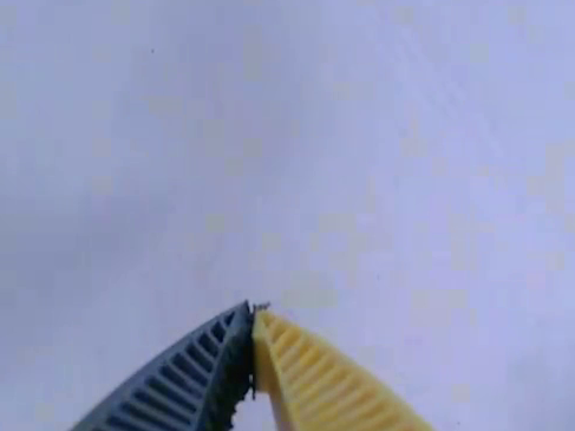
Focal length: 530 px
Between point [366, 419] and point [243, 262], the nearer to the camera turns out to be point [366, 419].
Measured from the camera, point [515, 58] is 8.0 inches away.
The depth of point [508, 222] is 7.7 inches.
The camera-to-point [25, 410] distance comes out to 7.9 inches.
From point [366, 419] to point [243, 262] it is 4.4 inches.
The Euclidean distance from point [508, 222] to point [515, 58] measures 2.5 inches.
